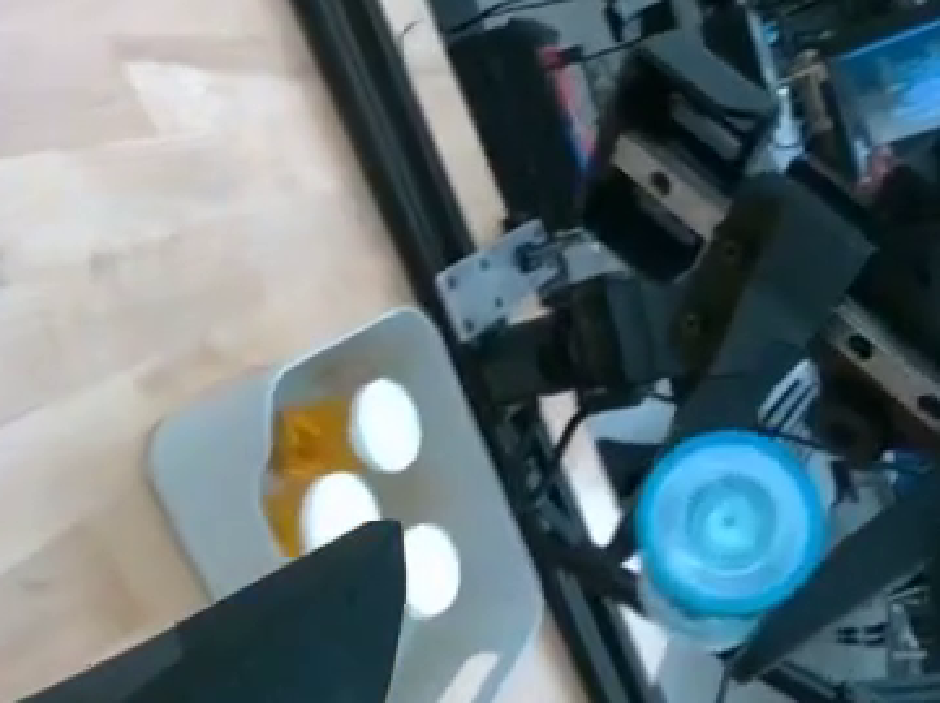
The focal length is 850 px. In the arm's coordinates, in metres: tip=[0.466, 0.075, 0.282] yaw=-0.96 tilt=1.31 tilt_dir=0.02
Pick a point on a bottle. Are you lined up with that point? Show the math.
Bottle: at (727, 519)
Going straight down, the gripper lands: left of the picture
Offset right in the picture: about 0.030 m
Offset up in the picture: about 0.020 m
Picture right, in the arm's axes = (cos(yaw), sin(yaw)) = (cos(-0.96), sin(-0.96)) = (0.574, -0.819)
Picture up, in the arm's axes = (-sin(yaw), cos(yaw)) = (0.819, 0.574)
Move = offset right * picture right + offset up * picture up = 0.030 * (0.574, -0.819) + 0.020 * (0.819, 0.574) = (0.034, -0.013) m
Target = tip + move = (0.466, 0.075) + (0.034, -0.013) = (0.500, 0.062) m
Distance to move = sqrt(0.034^2 + (-0.013)^2) = 0.036 m
Lined up (within 0.02 m)? 0.036 >= 0.02, so no
